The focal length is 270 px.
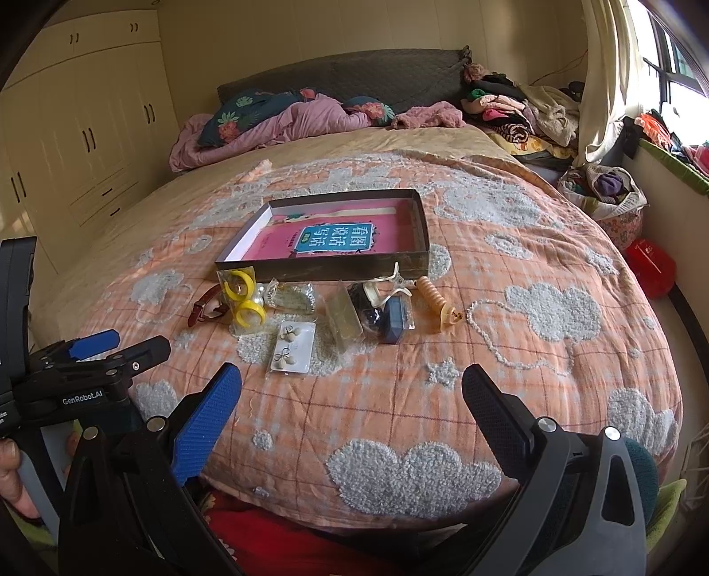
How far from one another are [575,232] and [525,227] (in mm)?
107

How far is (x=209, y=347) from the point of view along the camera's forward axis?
0.982 ft

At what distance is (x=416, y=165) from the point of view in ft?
2.417

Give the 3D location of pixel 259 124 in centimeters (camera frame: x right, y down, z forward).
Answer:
(-56.3, -101.3, 136.3)

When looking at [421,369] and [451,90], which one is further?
[451,90]

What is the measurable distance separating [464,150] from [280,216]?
2.424 feet

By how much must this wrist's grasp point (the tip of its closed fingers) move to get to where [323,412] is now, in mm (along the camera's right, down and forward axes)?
(-27, 74, 101)

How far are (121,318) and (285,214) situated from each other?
39.5 centimetres

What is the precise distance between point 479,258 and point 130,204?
2.734 m

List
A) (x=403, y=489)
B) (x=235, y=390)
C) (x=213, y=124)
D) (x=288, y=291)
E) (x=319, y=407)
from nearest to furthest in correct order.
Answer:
1. (x=235, y=390)
2. (x=403, y=489)
3. (x=319, y=407)
4. (x=288, y=291)
5. (x=213, y=124)

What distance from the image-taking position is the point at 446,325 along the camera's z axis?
0.280 m

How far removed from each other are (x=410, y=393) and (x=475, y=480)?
0.342ft

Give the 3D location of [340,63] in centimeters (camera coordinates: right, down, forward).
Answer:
(-9.0, -177.9, 156.7)

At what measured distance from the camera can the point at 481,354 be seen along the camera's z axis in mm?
242

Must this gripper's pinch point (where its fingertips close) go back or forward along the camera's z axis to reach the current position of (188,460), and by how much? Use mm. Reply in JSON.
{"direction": "back", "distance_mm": 66}

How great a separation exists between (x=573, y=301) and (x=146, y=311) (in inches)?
25.67

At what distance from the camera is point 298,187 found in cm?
67.1

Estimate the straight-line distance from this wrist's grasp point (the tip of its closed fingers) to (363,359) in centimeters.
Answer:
14.5

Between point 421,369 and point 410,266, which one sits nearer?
point 421,369

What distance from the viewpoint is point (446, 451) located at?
0.190m

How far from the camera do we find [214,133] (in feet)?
4.226

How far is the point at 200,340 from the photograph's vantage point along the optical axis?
0.309 metres

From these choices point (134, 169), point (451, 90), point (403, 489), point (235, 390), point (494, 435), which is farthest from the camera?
point (134, 169)

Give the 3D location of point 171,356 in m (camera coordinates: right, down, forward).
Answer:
(-0.239, 0.087, 0.295)

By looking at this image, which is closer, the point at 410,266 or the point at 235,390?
the point at 235,390

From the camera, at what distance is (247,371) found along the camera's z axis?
0.270 m

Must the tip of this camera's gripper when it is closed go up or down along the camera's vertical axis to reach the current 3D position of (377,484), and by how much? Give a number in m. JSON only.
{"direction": "down", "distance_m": 0.128}
